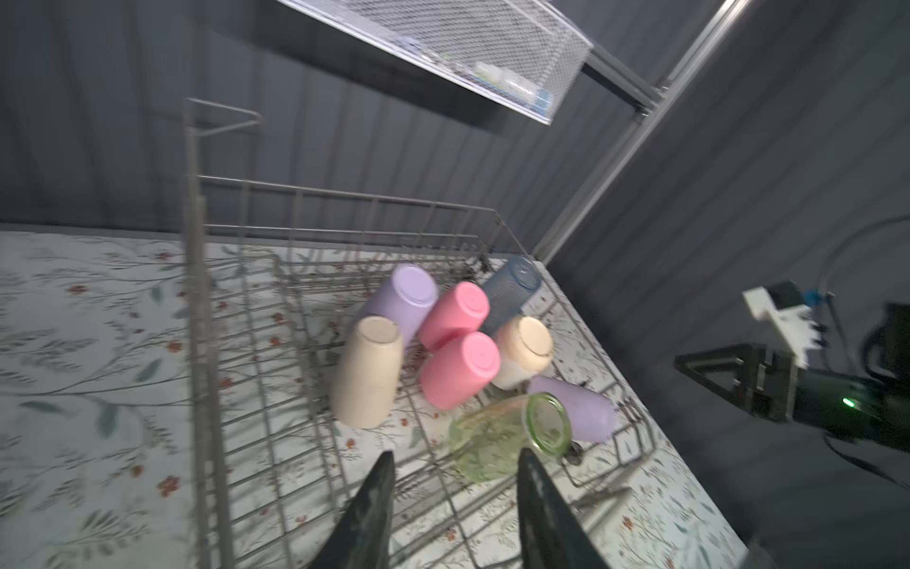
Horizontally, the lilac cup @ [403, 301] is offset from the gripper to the left.
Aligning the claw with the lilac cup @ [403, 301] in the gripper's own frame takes 0.06 metres left and 0.09 metres down.
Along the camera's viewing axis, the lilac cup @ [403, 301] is 0.36 metres out.
